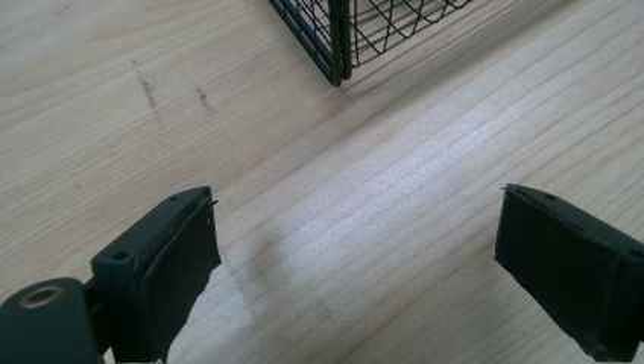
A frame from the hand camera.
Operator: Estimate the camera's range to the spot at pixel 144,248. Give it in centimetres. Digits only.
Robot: 6.3
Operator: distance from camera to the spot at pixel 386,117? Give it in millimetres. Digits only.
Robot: 135
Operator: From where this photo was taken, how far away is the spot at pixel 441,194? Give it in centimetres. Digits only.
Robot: 12.3
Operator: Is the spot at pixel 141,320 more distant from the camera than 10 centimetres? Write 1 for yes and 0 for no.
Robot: 0
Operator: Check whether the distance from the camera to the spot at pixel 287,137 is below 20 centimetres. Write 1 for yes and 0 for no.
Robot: 1
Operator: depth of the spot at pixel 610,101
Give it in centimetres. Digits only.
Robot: 12.7
